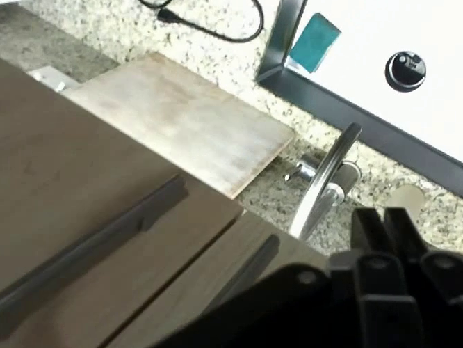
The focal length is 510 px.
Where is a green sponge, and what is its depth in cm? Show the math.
Pixel: (320, 33)
Edge pixels: (299, 64), (328, 21)
Size in the image = sqrt((328 - 299)**2 + (64 - 21)**2) = 52 px
Actual size ~ 11.1 cm
Depth = focal length * actual size / size in the image = 510 * 11.1 / 52 = 108.9 cm
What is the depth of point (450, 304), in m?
0.11
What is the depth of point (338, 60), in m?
1.12
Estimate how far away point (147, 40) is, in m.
1.13
